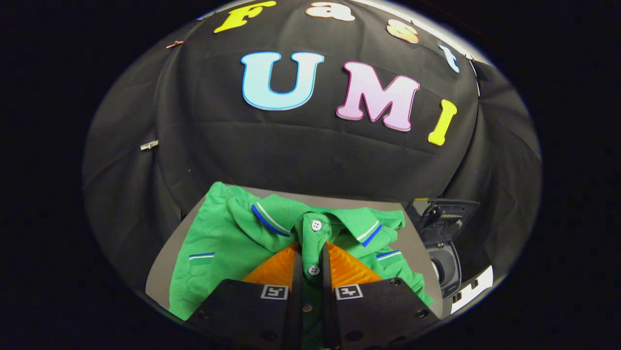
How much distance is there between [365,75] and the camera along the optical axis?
0.466 m

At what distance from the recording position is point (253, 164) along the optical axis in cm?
66.4

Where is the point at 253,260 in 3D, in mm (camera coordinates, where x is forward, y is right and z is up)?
(127, -58, -87)

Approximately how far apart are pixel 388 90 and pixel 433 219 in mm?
580

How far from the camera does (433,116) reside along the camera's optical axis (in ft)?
1.808

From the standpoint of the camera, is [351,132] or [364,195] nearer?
[351,132]

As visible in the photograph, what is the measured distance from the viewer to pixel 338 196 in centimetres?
77.0

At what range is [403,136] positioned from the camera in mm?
614

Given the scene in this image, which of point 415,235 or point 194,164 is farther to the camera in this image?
point 194,164

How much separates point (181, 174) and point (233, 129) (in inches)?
17.69

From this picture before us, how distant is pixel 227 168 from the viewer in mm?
670

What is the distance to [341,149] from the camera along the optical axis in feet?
2.111

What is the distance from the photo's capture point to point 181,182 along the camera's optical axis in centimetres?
67.0

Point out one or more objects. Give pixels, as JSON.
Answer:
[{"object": "grey table", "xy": [167, 262]}]

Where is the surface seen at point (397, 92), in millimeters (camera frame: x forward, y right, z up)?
(502, 355, 434)

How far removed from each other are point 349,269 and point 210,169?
0.798 meters

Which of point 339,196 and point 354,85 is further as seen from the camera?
point 339,196

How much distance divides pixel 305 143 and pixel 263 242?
21.21 inches
